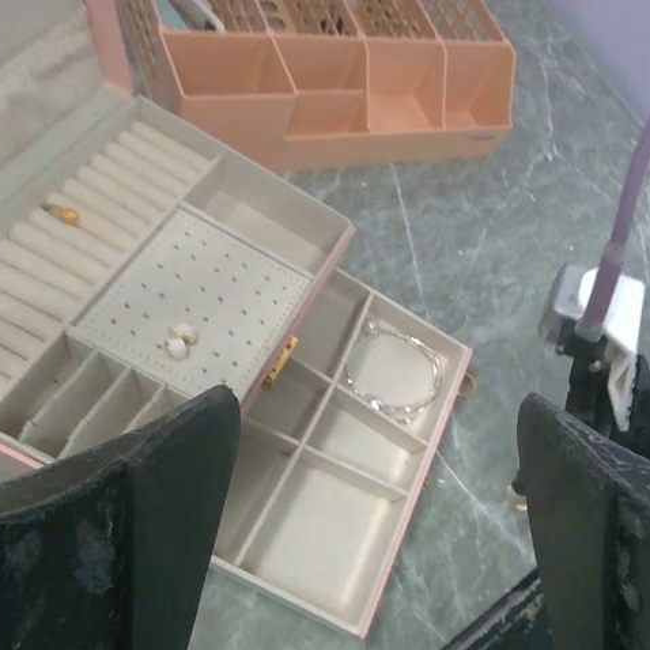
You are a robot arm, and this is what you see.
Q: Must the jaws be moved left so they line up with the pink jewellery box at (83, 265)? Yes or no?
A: yes
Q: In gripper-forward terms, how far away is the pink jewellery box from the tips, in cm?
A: 15.9cm along the approach axis.
